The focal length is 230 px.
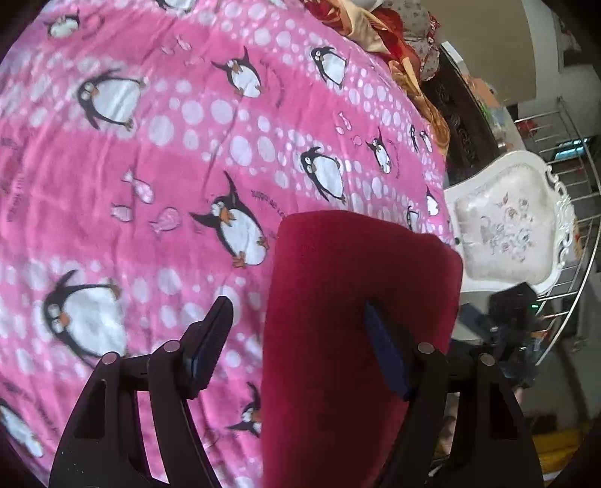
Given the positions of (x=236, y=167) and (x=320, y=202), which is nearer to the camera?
(x=236, y=167)

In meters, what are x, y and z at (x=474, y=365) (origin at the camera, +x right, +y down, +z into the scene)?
(0.070, 0.047, 0.062)

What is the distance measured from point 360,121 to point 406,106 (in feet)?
0.514

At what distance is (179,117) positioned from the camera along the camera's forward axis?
0.122 meters

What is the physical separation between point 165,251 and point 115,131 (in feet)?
0.268

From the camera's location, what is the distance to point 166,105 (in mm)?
115

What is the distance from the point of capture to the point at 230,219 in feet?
0.461

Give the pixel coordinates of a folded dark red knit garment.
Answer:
[361, 300]

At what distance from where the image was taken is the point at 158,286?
106mm

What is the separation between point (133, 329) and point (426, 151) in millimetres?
498

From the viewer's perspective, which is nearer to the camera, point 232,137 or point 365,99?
point 232,137

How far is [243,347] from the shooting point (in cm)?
13.3

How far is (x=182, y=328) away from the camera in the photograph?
0.368ft

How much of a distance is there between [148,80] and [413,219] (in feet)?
1.180

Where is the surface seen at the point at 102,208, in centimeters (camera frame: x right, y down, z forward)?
(-10.3, -1.9, 8.9)

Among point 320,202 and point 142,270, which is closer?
point 142,270

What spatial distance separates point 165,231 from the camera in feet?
0.371

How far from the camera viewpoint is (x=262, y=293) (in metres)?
0.148
